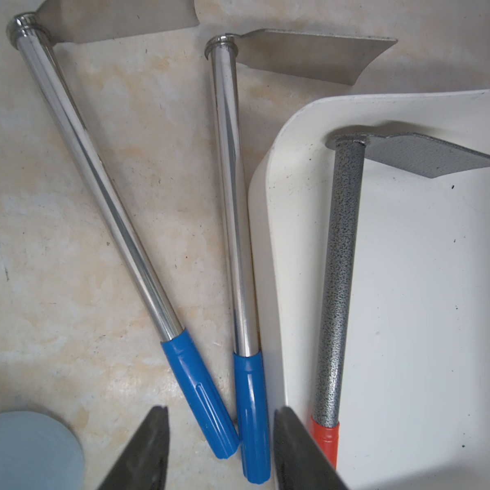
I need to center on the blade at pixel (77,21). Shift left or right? left
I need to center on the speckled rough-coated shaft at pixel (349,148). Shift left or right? right
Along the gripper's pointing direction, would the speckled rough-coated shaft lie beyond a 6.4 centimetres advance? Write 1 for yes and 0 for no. 1
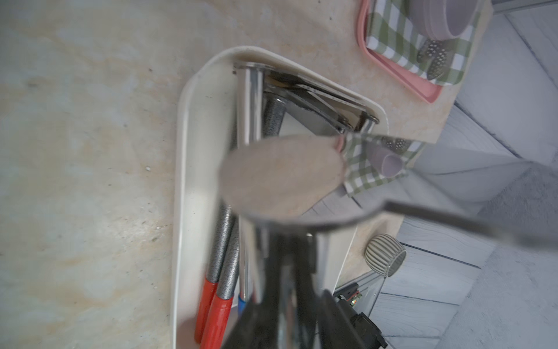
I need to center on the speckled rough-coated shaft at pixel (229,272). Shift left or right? left
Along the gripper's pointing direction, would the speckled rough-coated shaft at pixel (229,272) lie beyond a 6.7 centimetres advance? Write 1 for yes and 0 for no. 1
